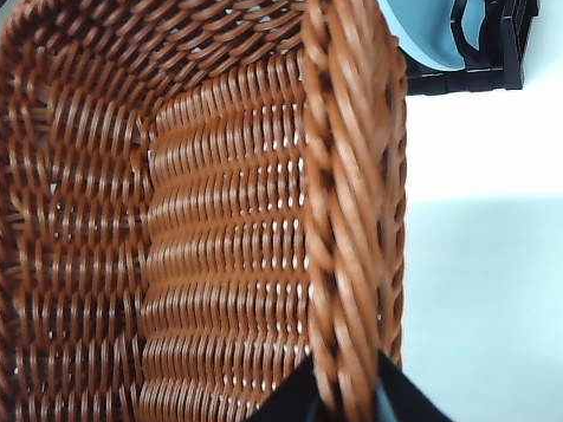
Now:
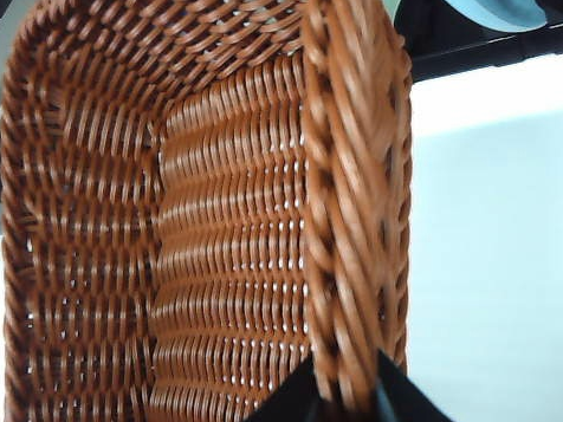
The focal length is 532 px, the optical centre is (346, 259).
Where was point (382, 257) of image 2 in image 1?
moved
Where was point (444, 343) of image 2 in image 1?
hidden
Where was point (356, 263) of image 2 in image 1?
moved
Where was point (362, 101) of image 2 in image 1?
moved
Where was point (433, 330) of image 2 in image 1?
hidden
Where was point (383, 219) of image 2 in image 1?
moved
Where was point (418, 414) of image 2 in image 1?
on the gripper
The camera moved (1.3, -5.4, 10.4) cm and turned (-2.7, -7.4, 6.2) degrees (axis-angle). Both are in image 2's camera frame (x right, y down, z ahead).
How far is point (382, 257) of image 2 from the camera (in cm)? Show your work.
Match in image 1: it moved, so can't triangulate
Estimated depth ~ 12.0 cm
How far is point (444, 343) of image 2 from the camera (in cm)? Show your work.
Match in image 1: hidden, so can't triangulate
Estimated depth ~ 34.9 cm
